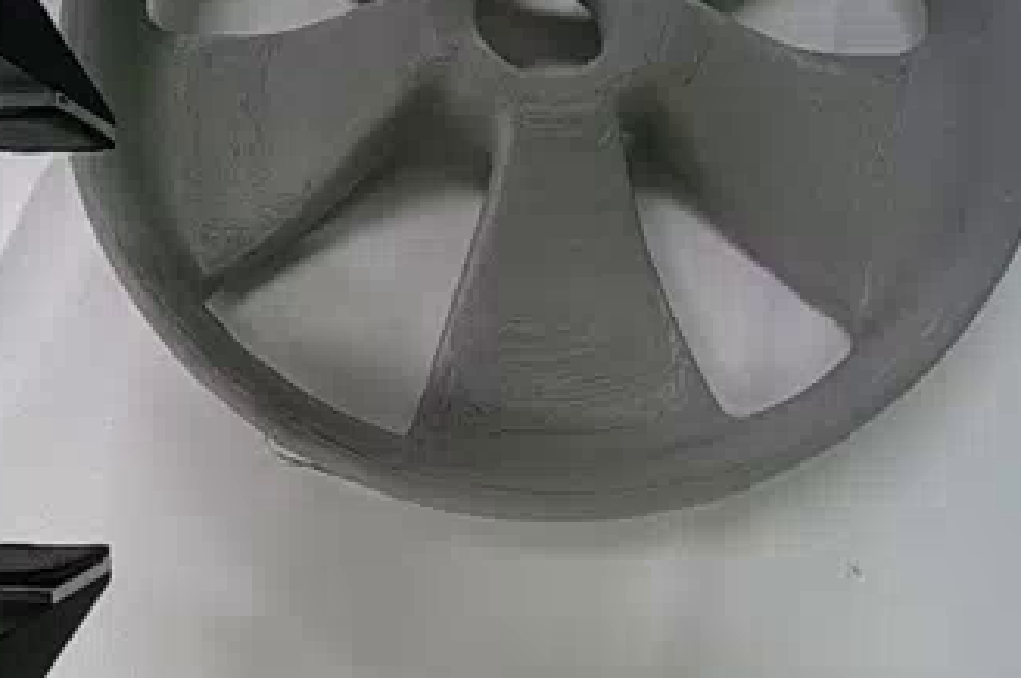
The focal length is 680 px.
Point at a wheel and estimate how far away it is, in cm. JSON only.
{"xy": [866, 160], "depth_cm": 21.2}
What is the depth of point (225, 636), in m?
0.206
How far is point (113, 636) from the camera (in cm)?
20.7
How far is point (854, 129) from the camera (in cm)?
21.4
